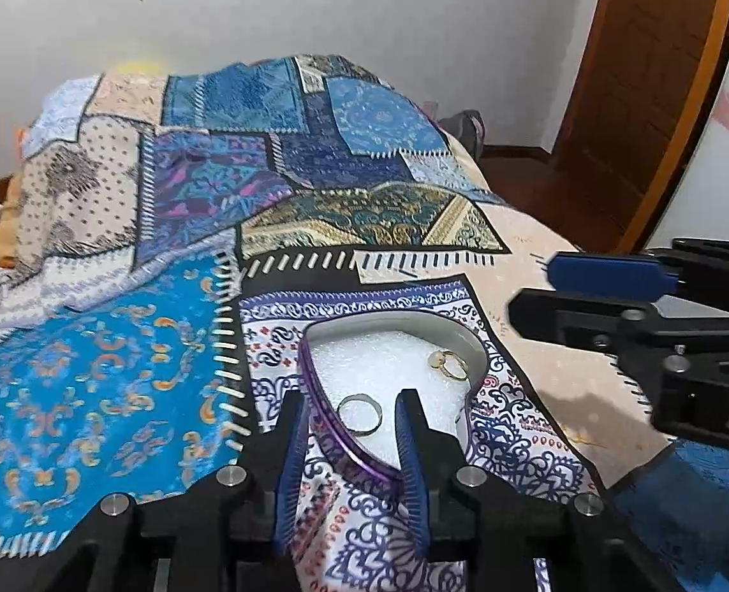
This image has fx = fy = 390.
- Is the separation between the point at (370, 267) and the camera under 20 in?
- yes
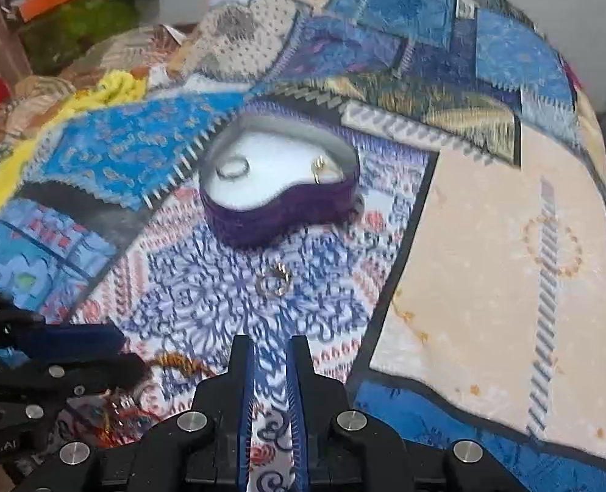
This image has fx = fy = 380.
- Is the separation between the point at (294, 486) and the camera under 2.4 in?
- no
